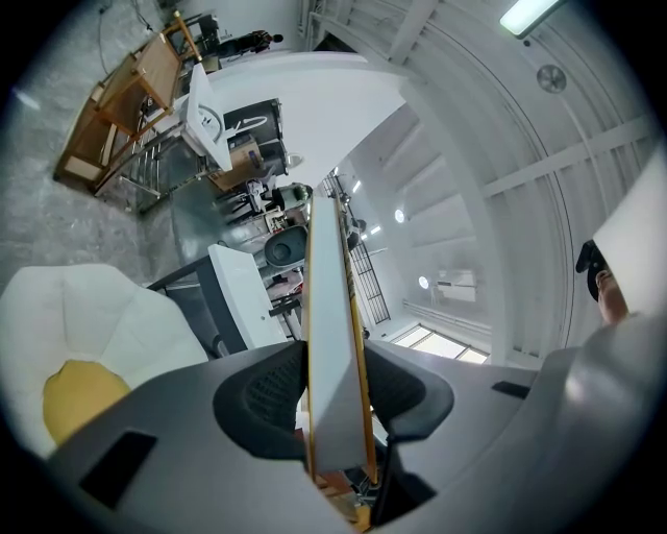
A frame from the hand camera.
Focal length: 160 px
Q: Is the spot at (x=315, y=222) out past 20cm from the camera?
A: nope
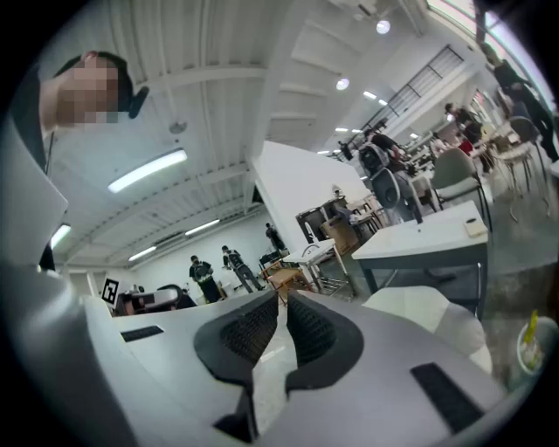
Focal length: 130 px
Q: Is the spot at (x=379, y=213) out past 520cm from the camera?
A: nope
